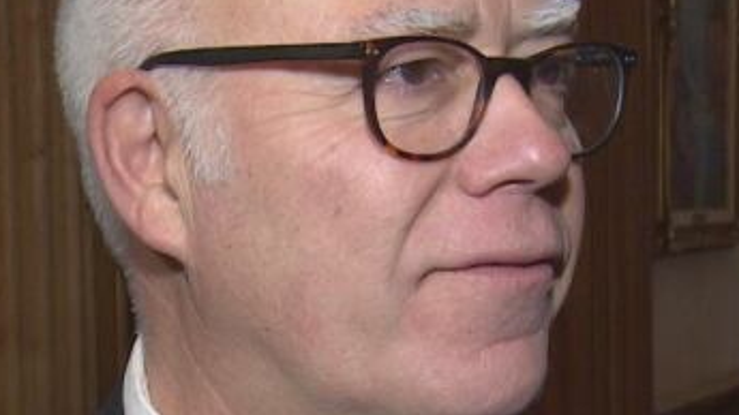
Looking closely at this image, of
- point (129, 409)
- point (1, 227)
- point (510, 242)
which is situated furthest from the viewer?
point (1, 227)

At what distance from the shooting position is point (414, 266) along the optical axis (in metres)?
1.30

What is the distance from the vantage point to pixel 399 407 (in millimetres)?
1328

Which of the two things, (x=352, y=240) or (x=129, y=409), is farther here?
(x=129, y=409)

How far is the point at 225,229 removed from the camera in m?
1.37

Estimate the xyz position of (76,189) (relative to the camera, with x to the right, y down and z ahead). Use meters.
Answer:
(-0.30, -0.02, 1.96)

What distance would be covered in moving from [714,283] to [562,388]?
2.18 m

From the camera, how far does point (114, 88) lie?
4.68ft

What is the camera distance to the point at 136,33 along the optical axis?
1.42 m

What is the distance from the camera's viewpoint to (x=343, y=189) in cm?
130

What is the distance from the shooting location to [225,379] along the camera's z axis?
56.5 inches

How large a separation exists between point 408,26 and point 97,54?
290 millimetres

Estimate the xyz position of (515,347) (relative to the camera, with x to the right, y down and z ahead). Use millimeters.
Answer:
(102, 98, 1313)

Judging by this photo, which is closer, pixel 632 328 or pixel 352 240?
pixel 352 240

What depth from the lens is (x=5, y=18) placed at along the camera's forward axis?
1.94m

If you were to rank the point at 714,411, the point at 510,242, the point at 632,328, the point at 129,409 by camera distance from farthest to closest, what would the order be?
1. the point at 714,411
2. the point at 632,328
3. the point at 129,409
4. the point at 510,242

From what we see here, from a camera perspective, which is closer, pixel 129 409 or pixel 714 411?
pixel 129 409

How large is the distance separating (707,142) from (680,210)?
391 mm

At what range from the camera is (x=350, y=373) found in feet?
4.36

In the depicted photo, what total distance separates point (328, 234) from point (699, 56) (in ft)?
15.7

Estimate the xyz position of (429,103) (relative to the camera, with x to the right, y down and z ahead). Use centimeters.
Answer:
(4, -7, 131)

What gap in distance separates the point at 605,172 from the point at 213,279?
9.42 feet

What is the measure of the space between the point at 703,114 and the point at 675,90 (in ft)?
1.02
